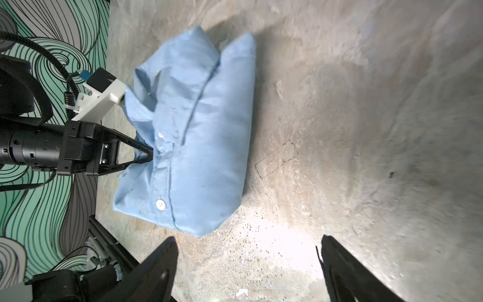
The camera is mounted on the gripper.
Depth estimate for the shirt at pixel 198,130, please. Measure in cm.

It's roughly 17 cm from the lens.

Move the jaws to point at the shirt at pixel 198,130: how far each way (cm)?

You'd go 5 cm left and 3 cm up.

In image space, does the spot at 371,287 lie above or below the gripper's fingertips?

In the image, the spot at 371,287 is below the gripper's fingertips.

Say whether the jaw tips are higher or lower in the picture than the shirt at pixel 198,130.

The jaw tips are lower in the picture.

